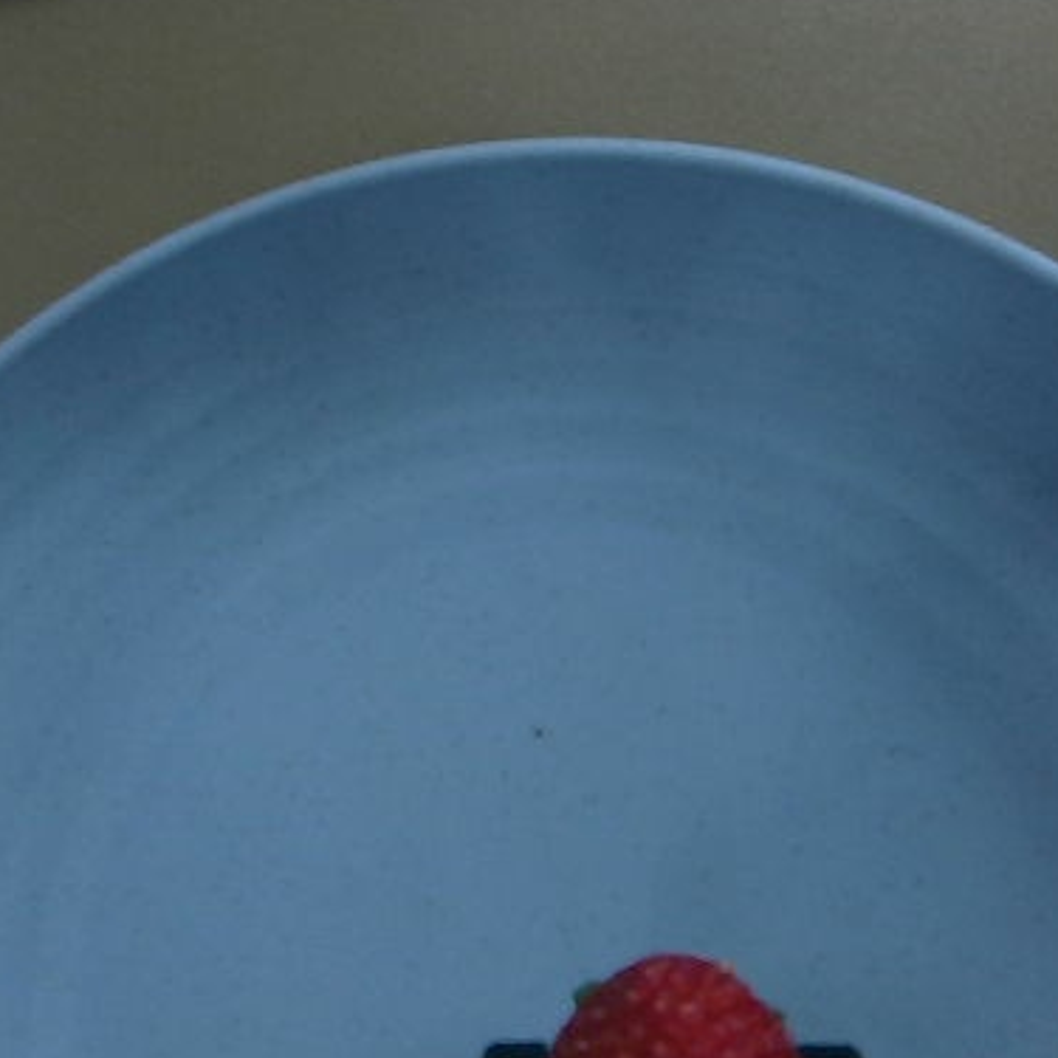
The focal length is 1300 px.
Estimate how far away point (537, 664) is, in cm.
17.9
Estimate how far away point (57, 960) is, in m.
0.177
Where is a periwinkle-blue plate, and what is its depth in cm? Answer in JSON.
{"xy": [503, 571], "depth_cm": 18.2}
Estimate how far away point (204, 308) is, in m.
0.173
